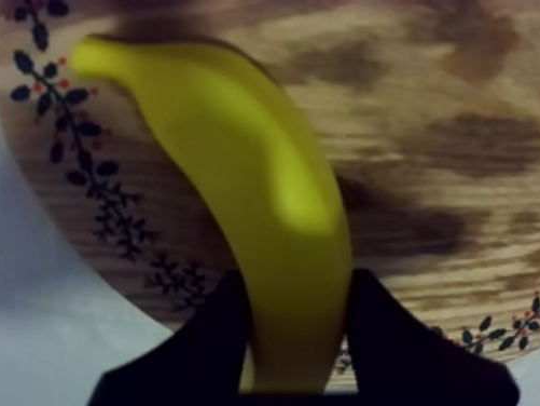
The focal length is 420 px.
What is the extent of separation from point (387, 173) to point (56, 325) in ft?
0.541

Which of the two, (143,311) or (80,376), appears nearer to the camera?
(143,311)

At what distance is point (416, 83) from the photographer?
13.0 centimetres

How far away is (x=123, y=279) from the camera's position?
15.0 cm

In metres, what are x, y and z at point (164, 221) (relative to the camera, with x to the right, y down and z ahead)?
(-0.037, 0.007, 0.143)

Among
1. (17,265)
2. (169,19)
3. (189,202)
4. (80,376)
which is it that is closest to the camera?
(169,19)

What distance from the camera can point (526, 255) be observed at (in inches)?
6.05

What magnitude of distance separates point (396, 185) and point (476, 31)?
6.3 centimetres

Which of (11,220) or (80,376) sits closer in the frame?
(11,220)

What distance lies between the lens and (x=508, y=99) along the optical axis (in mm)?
131

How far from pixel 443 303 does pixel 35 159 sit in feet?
0.553

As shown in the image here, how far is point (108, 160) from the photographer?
133 millimetres

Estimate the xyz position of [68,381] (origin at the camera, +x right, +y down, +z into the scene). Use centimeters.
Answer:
(-11.2, 9.7, 19.5)

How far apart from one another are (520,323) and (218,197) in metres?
0.153

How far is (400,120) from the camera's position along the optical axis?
0.135 meters

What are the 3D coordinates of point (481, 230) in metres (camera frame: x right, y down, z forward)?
(0.084, 0.011, 0.151)

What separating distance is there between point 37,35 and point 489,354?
8.98 inches

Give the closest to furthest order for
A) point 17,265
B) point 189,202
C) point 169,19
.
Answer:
point 169,19 → point 189,202 → point 17,265

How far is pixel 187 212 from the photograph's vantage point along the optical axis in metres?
0.143

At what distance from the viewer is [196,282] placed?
0.153 m

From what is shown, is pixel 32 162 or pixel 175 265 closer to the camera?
pixel 32 162

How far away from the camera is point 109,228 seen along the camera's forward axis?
14.2 centimetres

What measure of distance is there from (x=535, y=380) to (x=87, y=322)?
25.5cm
